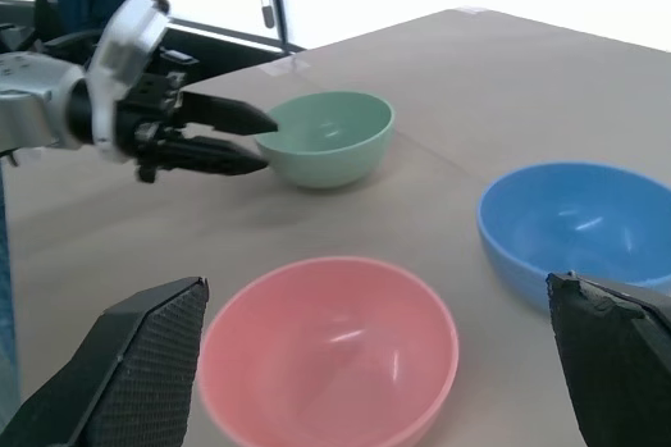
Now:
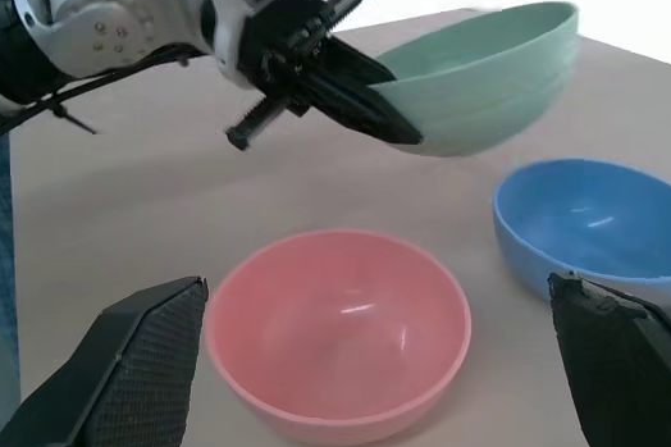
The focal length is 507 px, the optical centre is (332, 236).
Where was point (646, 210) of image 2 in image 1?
[633, 210]
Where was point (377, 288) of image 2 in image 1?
[366, 315]
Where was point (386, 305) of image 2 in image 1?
[376, 331]
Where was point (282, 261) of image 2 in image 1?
[268, 298]
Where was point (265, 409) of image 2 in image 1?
out of view
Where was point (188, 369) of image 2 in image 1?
on the gripper
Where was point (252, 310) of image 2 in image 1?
[242, 349]
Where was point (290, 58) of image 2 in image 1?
moved
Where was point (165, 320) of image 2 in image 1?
on the gripper
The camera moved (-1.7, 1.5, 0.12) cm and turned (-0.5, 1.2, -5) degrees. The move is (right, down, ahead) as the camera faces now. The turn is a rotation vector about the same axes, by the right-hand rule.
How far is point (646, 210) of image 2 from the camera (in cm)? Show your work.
Match in image 1: (633, 210)
Lens distortion: small
With the camera's turn undone = (633, 210) rotated by (0.5, -1.2, 5) degrees = (620, 231)
Shift in x = 620 - 646 = -26 px
Pixels from centre = 620 - 332 = 288 px
Depth = (focal length · move right - pixels from centre · move ahead) / shift = (507 · (-1.7) - 288 · 0.12) / (-26) = (-861.9 - 34.56) / (-26) = -896.46 / (-26) = 34.5 cm
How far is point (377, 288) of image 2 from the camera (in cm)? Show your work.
Match in image 1: (366, 315)
Lens distortion: small
With the camera's turn undone = (366, 315) rotated by (0.5, -1.2, 5) degrees = (349, 313)
Shift in x = 349 - 377 = -28 px
Pixels from centre = 349 - 332 = 17 px
Depth = (focal length · move right - pixels from centre · move ahead) / shift = (507 · (-1.7) - 17 · 0.12) / (-28) = (-861.9 - 2.04) / (-28) = -863.94 / (-28) = 30.9 cm
